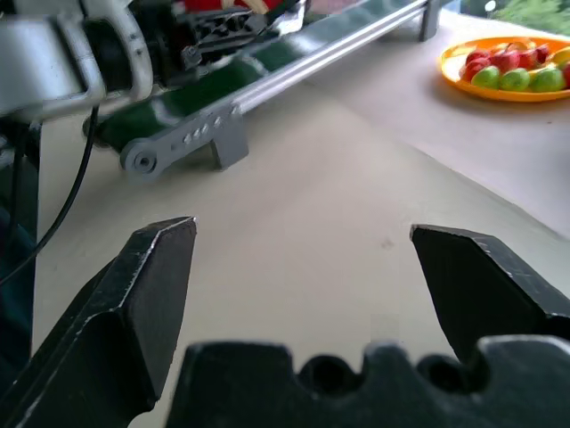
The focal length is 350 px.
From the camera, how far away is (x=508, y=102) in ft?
1.443

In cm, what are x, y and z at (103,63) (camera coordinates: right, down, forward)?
(-11.7, -9.9, 23.0)

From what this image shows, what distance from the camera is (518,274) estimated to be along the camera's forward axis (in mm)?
67

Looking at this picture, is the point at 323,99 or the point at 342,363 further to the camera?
the point at 323,99

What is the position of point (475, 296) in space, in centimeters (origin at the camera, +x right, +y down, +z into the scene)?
(4.2, 1.8, 7.5)

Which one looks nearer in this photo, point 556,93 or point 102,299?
point 102,299

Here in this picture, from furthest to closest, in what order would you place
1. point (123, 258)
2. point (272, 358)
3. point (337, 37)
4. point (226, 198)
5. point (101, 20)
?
1. point (337, 37)
2. point (226, 198)
3. point (101, 20)
4. point (123, 258)
5. point (272, 358)

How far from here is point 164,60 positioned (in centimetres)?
25.9

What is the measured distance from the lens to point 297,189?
0.371m

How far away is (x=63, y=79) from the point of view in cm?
21.4

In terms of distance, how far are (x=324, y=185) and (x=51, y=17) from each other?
0.852 feet

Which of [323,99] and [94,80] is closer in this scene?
[94,80]

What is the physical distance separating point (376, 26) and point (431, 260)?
53.8 centimetres

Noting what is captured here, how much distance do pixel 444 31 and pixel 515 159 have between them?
0.405 meters

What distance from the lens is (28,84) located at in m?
0.200

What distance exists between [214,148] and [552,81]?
16.00 inches

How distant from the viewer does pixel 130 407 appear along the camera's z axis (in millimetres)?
66

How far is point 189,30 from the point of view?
0.255 meters

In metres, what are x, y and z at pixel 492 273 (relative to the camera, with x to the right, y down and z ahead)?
(0.042, 0.012, 0.069)

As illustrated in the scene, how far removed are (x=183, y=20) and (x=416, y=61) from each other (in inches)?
17.19

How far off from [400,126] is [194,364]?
43.9 cm

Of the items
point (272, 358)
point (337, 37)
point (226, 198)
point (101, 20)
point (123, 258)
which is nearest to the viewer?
point (272, 358)

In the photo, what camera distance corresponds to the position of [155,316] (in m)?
0.069
